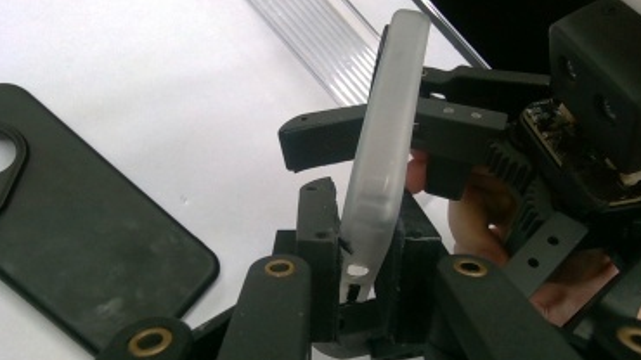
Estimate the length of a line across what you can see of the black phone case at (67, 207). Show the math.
Actual size ≈ 7.6 cm
Opposite edges: (6, 278), (107, 162)
Size in pixels = √((107 − 6)² + (278 − 162)²) = 154 px
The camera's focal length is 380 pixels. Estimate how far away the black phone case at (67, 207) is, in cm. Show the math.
Depth = focal length × actual size ÷ size in pixels = 380 × 7.6 ÷ 154 = 18.8 cm
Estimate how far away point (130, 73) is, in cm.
25.8
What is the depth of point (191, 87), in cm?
27.5
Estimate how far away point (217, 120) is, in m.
0.272
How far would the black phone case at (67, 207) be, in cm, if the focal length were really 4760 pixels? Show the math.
Depth = focal length × actual size ÷ size in pixels = 4760 × 7.6 ÷ 154 = 234.9 cm
